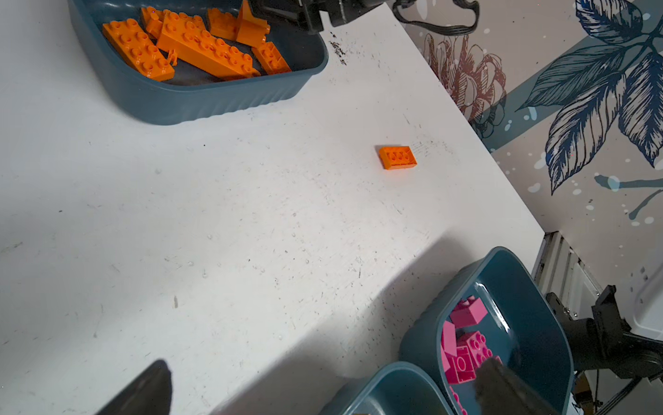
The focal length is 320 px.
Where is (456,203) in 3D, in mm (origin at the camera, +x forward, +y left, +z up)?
(532, -208, 7)

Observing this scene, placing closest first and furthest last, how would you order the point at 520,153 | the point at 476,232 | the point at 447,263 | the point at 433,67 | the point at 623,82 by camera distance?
1. the point at 447,263
2. the point at 476,232
3. the point at 623,82
4. the point at 520,153
5. the point at 433,67

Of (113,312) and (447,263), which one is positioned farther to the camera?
(447,263)

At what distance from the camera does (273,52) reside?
0.391m

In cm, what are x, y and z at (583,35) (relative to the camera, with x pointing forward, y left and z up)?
(57.4, -45.9, 29.4)

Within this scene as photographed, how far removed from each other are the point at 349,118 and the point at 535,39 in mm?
451

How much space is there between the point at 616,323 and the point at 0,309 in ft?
2.003

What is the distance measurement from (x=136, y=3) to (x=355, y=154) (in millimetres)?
296

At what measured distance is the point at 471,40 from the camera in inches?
27.16

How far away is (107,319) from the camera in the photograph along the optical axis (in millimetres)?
215

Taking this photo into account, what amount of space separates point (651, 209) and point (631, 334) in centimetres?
35.1

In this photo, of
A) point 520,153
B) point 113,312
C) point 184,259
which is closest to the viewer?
point 113,312

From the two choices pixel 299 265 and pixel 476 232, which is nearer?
pixel 299 265

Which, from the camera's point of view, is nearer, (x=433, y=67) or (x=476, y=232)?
(x=476, y=232)

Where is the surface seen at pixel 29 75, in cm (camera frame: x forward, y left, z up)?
(24.2, 24.2, 9.9)

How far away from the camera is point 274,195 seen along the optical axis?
0.332 metres

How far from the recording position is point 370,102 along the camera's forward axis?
0.510 meters

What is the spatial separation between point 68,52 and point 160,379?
30.8 cm

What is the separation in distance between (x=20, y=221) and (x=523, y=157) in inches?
32.48

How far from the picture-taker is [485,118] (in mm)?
734

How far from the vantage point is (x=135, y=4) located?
0.317 m

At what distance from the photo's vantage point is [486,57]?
0.686 m

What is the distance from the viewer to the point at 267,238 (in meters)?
0.308
